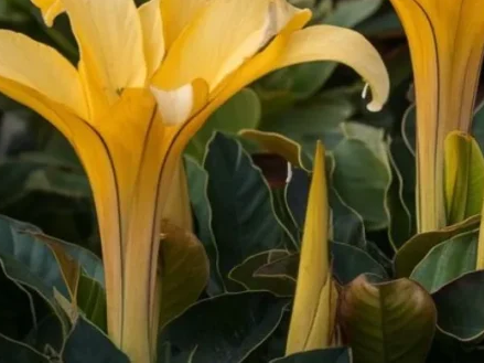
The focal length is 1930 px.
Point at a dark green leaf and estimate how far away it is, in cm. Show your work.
Pixel: (238, 205)
Endpoints: (223, 135), (249, 255)
Span in pixels = sqrt((249 - 223)^2 + (255 - 135)^2) = 123 px
Physical span: about 2.9 cm
Distance = focal length * physical span / span in pixels = 1930 * 2.9 / 123 = 45.5 cm
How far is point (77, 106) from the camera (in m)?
0.38
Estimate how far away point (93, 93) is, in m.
0.38
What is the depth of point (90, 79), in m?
0.38
